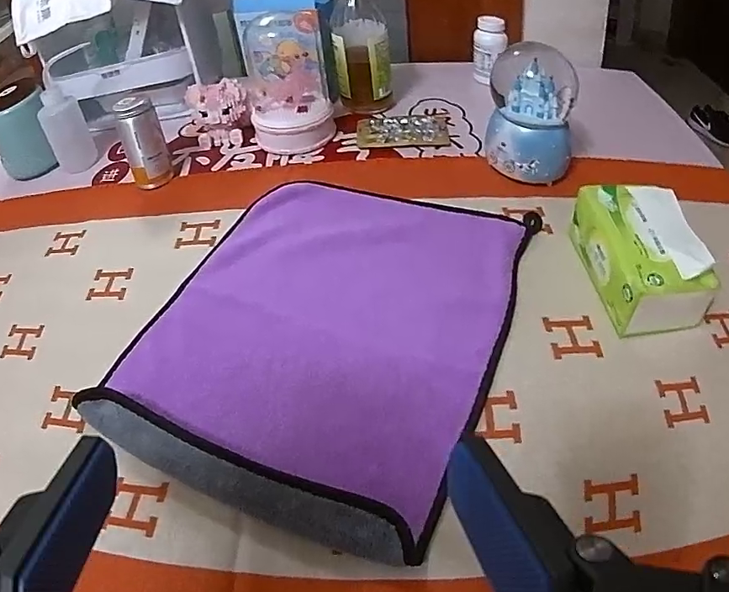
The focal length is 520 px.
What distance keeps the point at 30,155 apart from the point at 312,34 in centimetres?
44.7

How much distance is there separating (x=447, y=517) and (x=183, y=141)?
0.595 m

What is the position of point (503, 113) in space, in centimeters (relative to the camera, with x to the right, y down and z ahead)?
(15.8, -19.9, 52.9)

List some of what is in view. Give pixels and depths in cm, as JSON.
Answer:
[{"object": "teal canister", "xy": [20, 134], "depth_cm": 59.5}, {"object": "pink music box", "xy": [291, 96], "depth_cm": 60.1}, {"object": "covered white appliance", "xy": [121, 12], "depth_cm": 58.3}, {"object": "blue snow globe", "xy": [529, 121], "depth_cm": 51.3}, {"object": "green tissue pack", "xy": [642, 264], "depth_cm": 38.9}, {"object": "can", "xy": [144, 142], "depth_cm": 55.5}]

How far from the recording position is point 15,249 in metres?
0.541

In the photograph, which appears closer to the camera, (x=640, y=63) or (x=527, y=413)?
(x=527, y=413)

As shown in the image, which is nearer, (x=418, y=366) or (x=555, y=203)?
(x=418, y=366)

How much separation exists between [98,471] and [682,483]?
0.395 meters

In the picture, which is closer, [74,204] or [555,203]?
[555,203]

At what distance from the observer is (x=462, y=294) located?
1.471 feet

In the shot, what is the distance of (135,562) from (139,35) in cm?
66.1

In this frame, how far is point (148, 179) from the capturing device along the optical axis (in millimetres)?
586

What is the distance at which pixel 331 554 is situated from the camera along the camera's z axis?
12.25 inches

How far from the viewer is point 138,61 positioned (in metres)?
0.631

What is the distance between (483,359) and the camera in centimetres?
40.5

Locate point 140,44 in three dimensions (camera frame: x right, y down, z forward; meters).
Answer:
(-0.306, -0.364, 0.622)

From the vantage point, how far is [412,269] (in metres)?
0.472

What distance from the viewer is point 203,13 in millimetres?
655
